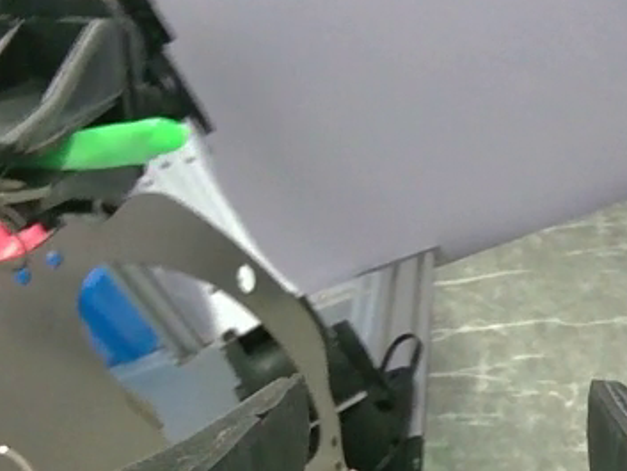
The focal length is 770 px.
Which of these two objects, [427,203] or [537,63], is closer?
[537,63]

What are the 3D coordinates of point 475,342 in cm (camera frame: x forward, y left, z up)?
(65.6, -14.0, -9.2)

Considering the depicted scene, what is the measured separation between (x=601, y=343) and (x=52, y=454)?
48.4 cm

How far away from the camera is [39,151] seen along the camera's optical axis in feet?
0.599

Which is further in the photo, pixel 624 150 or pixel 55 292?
pixel 624 150

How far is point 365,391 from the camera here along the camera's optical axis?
1.745 ft

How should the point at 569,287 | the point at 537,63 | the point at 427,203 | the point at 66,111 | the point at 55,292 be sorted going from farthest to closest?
the point at 427,203, the point at 537,63, the point at 569,287, the point at 66,111, the point at 55,292

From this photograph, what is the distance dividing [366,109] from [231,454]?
0.668m

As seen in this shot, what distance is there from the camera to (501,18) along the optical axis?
69.0 cm

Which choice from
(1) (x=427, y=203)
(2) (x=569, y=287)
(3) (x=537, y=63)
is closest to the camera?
(2) (x=569, y=287)

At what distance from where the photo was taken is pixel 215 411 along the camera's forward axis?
768 millimetres

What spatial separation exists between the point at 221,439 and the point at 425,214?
70.0 centimetres

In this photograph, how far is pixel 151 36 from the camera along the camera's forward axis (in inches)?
15.15

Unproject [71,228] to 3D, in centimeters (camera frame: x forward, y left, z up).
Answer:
(18.5, 5.2, 0.1)

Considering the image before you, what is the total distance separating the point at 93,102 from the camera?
22.0 cm

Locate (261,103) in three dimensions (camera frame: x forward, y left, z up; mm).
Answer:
(770, 44, 123)

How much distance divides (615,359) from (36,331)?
0.471 meters

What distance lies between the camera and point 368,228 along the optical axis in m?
0.821

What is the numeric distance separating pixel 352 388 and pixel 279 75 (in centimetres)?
34.6

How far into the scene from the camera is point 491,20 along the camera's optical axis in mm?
692

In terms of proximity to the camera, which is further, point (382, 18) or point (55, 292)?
point (382, 18)

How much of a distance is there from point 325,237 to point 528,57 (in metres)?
0.280

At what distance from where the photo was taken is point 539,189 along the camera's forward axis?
2.498ft
